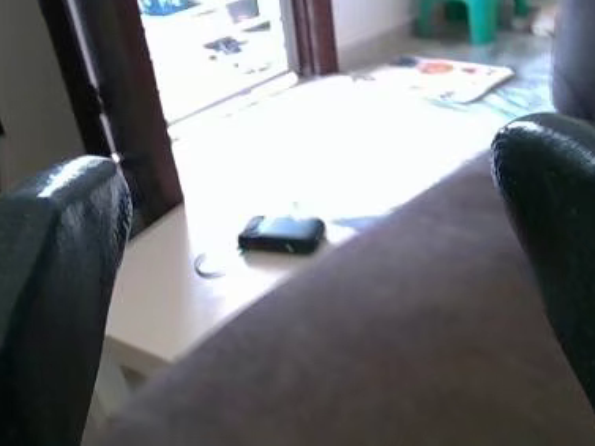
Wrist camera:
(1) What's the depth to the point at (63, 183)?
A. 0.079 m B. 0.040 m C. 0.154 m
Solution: A.
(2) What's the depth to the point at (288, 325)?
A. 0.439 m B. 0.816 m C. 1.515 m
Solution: A.
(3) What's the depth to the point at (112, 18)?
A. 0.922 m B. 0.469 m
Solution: A.
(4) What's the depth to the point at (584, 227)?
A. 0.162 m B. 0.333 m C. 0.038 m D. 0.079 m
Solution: D.
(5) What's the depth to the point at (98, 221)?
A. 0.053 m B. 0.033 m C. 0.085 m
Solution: C.
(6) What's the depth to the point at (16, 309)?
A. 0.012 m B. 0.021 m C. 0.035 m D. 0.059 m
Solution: D.
